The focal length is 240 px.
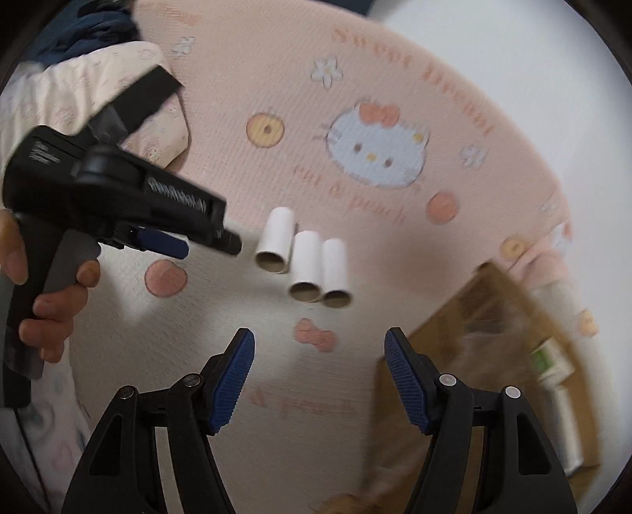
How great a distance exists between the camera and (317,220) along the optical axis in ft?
1.351

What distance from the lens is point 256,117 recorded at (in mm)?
359

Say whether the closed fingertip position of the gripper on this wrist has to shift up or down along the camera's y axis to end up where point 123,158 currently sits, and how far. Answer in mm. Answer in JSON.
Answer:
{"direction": "up", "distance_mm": 85}

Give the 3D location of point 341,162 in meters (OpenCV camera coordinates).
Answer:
(0.041, -0.176, 0.387)

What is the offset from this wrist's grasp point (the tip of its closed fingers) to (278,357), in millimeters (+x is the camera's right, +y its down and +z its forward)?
(-44, 65, 127)

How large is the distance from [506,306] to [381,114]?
0.355 meters

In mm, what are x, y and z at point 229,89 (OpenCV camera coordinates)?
(-161, -324, 341)

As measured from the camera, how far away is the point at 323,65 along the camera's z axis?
315mm

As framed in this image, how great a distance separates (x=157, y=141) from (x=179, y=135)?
0.049m

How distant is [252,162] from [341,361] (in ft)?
1.115

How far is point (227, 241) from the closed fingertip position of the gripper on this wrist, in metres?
0.103

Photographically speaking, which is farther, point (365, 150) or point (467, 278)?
point (467, 278)

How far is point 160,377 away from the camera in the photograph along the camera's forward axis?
0.181 m

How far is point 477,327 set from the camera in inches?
6.14

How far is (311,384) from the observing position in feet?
0.815

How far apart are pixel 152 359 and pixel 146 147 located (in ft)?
1.033

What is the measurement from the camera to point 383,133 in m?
0.360

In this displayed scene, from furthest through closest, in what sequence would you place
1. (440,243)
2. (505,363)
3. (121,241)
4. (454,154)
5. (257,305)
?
1. (440,243)
2. (454,154)
3. (257,305)
4. (121,241)
5. (505,363)

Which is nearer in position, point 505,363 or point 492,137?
point 505,363

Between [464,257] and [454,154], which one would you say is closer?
[454,154]

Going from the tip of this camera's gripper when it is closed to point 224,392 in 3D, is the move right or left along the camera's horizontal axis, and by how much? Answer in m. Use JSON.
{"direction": "left", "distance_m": 0.033}

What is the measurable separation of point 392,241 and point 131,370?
1.431 feet

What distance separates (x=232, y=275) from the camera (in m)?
0.301

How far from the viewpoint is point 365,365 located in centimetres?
29.3

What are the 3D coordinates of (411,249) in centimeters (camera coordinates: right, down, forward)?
(17.8, -3.1, 43.3)

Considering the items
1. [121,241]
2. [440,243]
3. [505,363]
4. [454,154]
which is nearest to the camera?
[505,363]

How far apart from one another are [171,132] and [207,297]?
296mm
